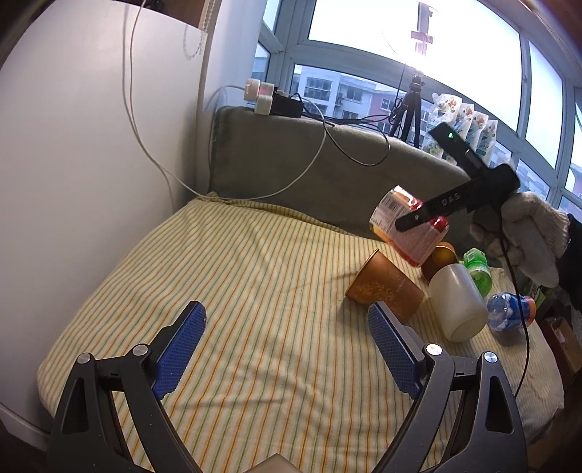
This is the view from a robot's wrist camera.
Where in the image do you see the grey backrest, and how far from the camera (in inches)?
(327,164), 16.3 inches
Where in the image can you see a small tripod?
(411,106)
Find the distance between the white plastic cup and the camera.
8.3 inches
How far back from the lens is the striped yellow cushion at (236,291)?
10.1 inches
